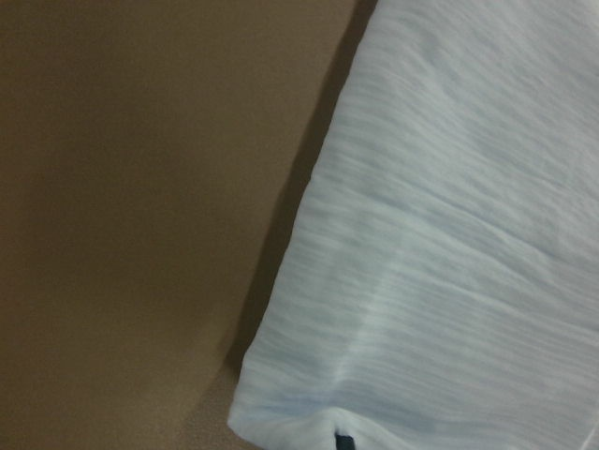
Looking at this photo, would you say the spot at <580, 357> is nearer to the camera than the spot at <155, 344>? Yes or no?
no

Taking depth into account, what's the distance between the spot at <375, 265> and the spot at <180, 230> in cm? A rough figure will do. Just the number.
8

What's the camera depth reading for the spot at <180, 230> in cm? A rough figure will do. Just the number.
15

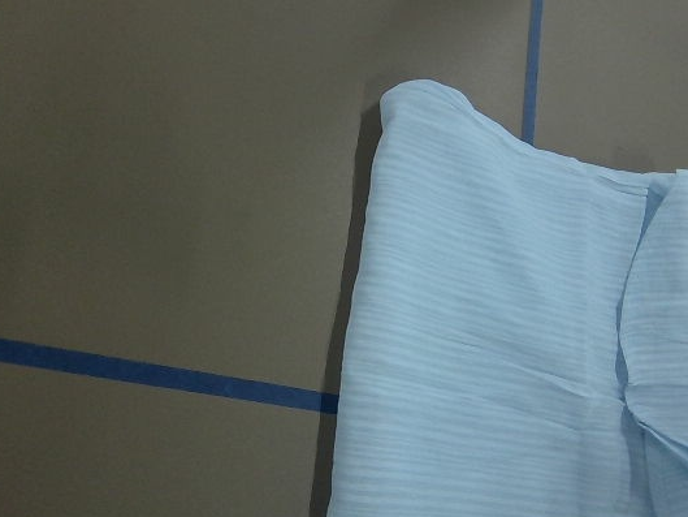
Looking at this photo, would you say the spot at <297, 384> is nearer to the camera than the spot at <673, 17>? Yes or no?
yes

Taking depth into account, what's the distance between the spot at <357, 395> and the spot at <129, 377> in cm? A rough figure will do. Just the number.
11

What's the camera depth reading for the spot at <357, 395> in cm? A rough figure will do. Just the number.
31

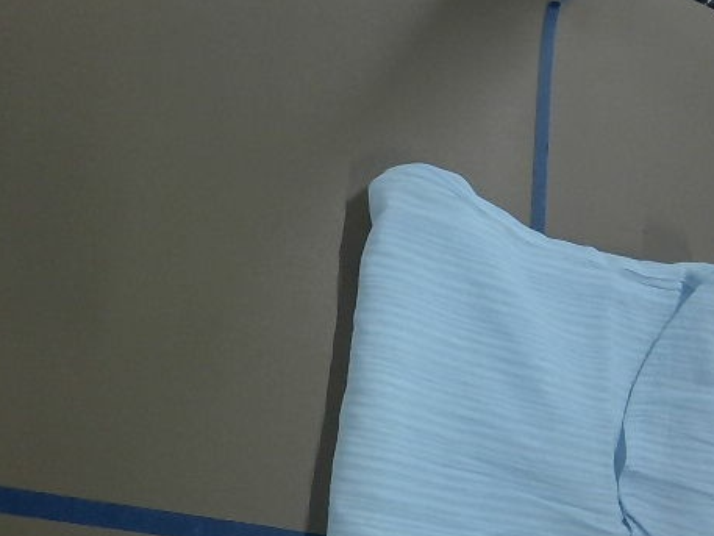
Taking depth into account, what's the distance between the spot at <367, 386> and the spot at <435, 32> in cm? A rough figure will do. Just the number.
22

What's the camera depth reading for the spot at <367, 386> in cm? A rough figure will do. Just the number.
35

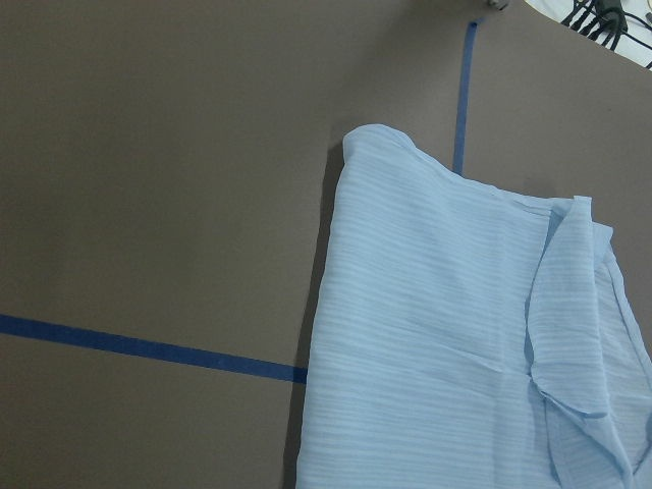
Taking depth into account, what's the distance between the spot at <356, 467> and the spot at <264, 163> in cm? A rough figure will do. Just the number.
22

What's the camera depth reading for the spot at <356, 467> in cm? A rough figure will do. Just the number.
31

